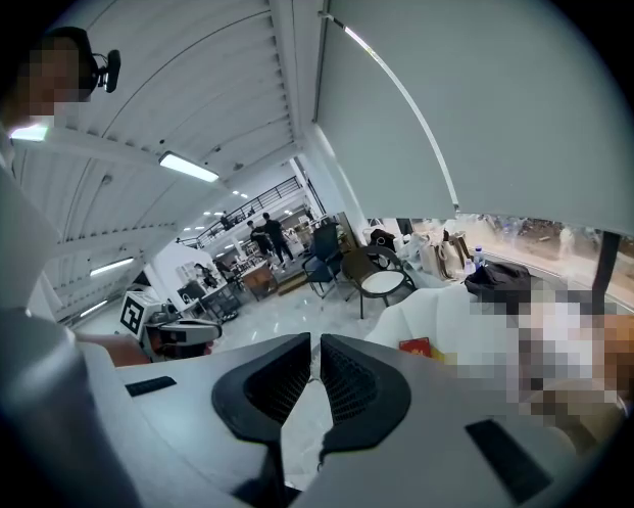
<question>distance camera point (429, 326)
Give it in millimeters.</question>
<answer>711 mm</answer>
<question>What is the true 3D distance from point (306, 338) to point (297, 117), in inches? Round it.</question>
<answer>112 in</answer>
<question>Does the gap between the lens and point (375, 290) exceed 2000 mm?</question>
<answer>No</answer>
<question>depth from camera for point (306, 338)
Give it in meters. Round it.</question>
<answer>0.10 m</answer>
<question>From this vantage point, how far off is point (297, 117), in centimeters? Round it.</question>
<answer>192 cm</answer>
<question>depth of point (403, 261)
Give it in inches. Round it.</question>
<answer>49 in</answer>
